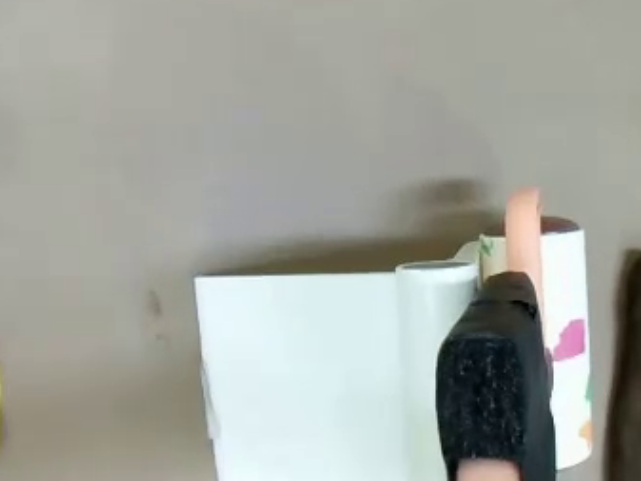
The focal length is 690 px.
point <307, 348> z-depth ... 24.3 cm
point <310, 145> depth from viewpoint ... 28.2 cm
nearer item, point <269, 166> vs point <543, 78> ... point <269, 166>
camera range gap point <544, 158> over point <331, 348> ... 8.8 cm
